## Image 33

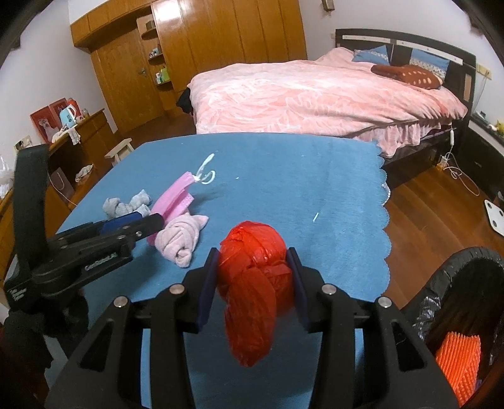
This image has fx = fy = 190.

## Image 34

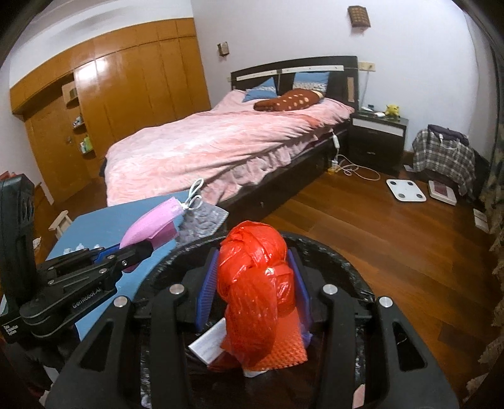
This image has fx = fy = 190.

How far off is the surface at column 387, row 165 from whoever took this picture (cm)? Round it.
130
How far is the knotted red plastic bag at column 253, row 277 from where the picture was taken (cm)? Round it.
9
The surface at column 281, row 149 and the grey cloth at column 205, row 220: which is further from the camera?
surface at column 281, row 149
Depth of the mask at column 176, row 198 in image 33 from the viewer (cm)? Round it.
19
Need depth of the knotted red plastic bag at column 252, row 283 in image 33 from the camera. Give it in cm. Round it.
9
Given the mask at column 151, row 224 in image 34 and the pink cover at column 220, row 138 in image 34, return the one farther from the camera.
pink cover
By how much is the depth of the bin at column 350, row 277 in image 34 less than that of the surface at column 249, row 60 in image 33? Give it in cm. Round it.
212
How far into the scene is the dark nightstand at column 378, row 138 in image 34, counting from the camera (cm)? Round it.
124
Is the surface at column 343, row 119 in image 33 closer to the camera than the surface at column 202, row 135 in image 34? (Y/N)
Y.
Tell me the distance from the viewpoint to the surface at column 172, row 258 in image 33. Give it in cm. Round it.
17
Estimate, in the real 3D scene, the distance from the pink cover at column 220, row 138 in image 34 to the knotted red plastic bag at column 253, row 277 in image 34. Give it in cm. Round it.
90
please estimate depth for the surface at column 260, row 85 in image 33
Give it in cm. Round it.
53
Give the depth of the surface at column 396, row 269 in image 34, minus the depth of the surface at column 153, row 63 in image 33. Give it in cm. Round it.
-138
